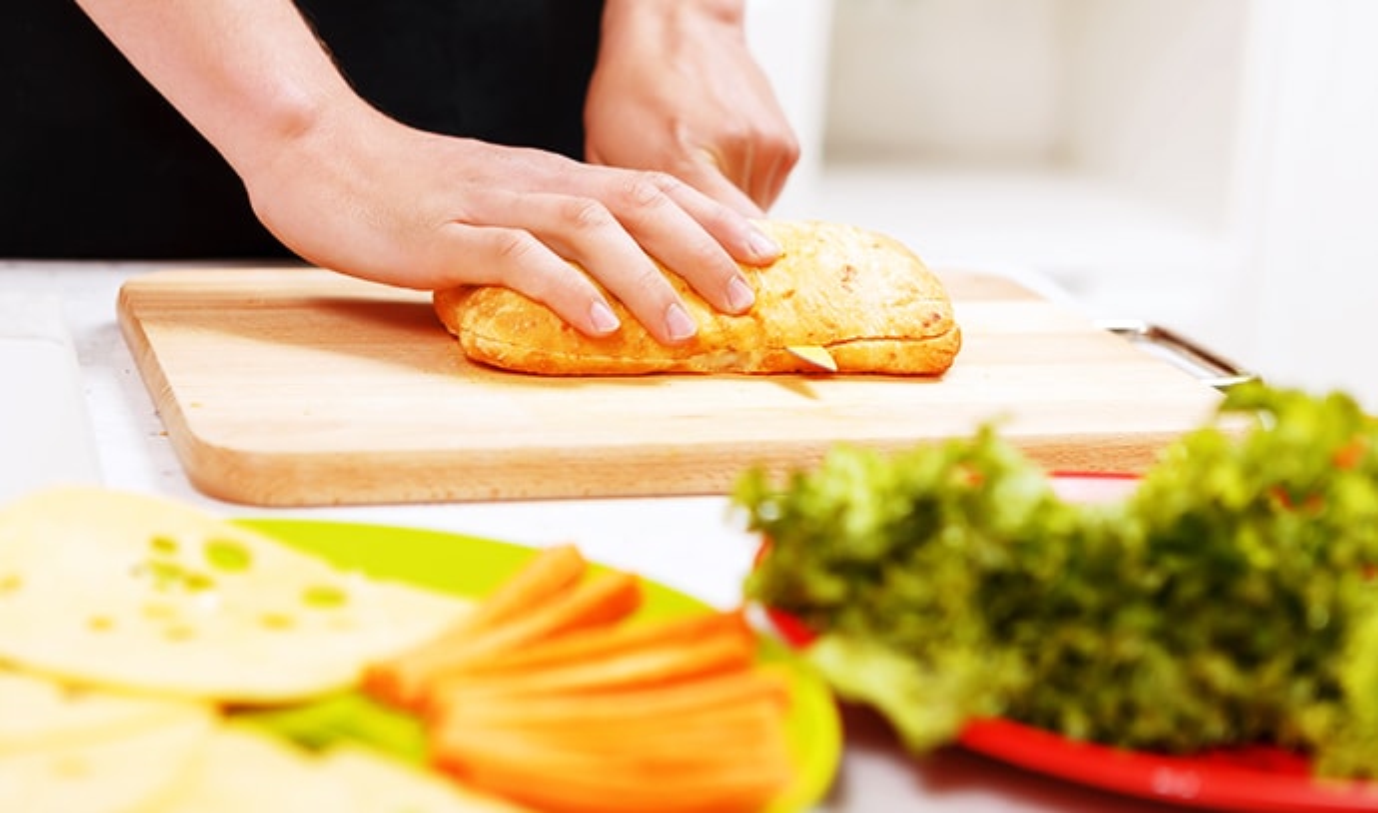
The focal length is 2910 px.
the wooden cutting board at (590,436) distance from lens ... 878 mm
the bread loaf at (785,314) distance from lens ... 991 mm
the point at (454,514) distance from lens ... 851 mm
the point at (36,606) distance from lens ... 689 mm
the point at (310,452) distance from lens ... 847 mm
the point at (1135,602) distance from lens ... 669 mm
